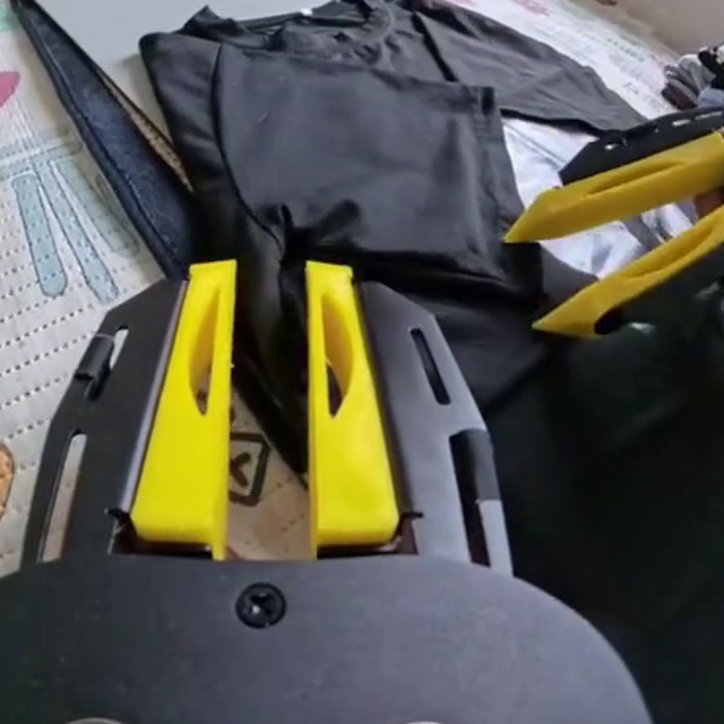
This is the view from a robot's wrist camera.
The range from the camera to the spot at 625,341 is 28.4cm.
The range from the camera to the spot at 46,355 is 20.0cm.
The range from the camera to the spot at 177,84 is 28.6cm.
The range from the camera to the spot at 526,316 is 26.7cm.
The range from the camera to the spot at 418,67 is 41.9cm.
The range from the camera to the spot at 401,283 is 25.3cm.
